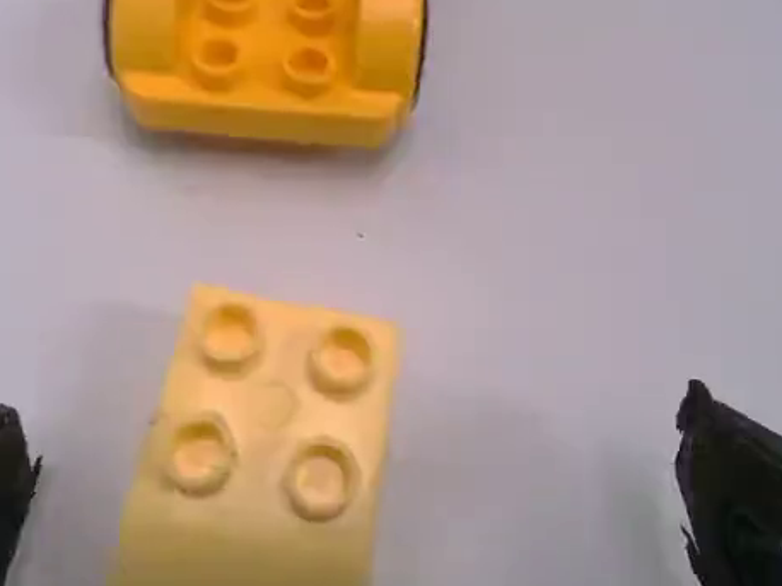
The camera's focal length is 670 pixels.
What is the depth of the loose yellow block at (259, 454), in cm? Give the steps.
Real size ≈ 3.1 cm
Endpoints: (145, 441), (381, 468)
Apparent size = √((381 − 145)² + (468 − 441)²) = 238 px
Depth = focal length × real size ÷ apparent size = 670 × 3.1 ÷ 238 = 8.7 cm
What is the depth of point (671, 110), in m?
0.158
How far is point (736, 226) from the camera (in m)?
0.142
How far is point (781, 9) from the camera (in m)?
0.181
